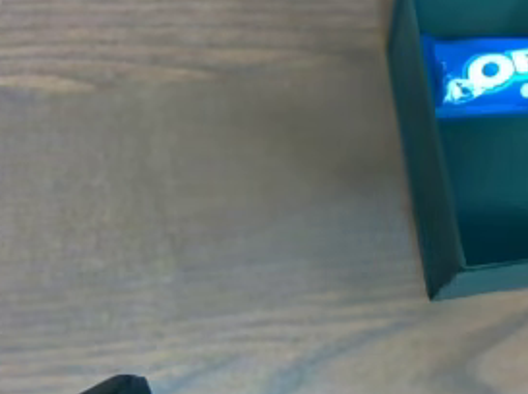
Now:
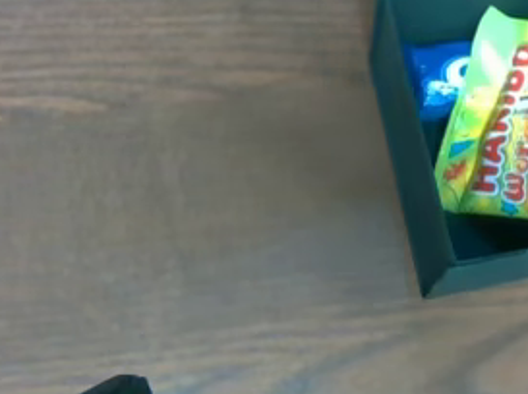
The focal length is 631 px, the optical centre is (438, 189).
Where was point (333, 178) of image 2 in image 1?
[330, 160]
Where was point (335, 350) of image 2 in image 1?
[333, 339]
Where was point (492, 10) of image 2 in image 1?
moved
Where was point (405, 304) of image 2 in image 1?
[406, 291]
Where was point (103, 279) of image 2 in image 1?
[91, 265]
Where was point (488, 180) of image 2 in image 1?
moved
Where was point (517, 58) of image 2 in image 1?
moved
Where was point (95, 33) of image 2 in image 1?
[81, 9]
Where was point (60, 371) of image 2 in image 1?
[47, 361]
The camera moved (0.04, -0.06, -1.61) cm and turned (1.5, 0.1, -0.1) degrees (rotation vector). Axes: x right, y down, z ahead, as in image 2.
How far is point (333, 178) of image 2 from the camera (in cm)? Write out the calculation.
Same point in image 1: (330, 160)
Lens distortion: small
Corrected for the turn = (330, 160) rotated by (-1.5, -0.1, 0.1) degrees = (329, 176)
Disparity in x = 329 - 333 = -4 px, too small to triangulate
Depth ≈ 42.2 cm
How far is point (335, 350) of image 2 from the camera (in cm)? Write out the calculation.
Same point in image 1: (333, 339)
Lens distortion: small
Corrected for the turn = (333, 339) rotated by (-1.5, -0.1, 0.1) degrees = (331, 356)
Disparity in y = 356 - 350 = 6 px, too small to triangulate
Depth ≈ 38.3 cm
